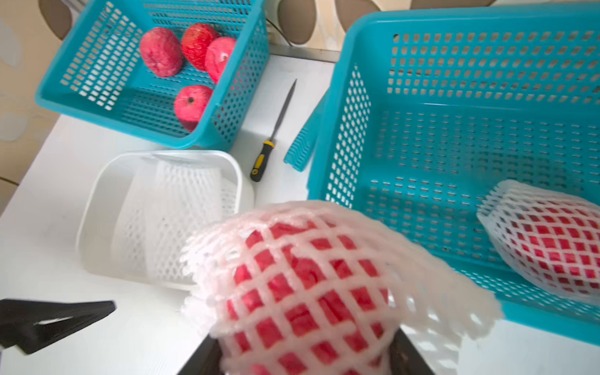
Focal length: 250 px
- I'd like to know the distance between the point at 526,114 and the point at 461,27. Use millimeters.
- 140 mm
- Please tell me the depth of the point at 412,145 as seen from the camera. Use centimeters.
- 32.4 cm
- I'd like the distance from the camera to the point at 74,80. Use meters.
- 0.434 m
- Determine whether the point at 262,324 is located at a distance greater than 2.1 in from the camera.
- yes
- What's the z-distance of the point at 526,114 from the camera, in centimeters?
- 29.9 cm
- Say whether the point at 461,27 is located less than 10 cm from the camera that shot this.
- no
